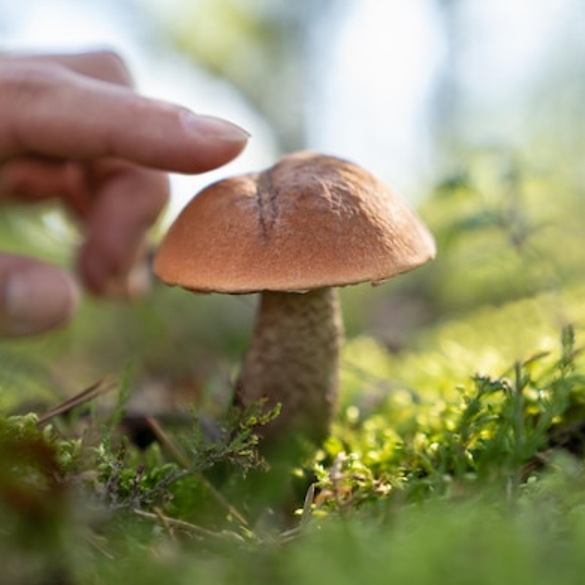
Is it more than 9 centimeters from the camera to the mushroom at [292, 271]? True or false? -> true
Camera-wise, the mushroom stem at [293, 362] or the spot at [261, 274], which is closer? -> spot at [261, 274]
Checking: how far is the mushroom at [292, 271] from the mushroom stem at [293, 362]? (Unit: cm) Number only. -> 3.9
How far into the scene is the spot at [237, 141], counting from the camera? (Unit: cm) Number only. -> 19.9
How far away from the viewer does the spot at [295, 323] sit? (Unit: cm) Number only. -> 18.7
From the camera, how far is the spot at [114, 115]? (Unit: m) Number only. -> 0.203
